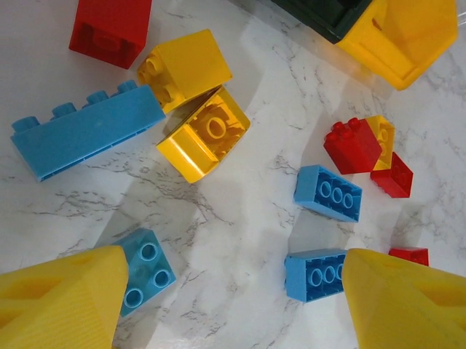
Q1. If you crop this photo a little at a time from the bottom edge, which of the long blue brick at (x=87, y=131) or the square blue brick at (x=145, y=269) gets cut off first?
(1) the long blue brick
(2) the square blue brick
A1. 2

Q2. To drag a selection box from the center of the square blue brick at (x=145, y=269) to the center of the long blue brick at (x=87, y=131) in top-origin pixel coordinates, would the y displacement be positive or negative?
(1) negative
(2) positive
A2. 1

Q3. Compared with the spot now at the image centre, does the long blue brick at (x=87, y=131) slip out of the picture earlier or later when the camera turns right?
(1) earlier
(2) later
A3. 1

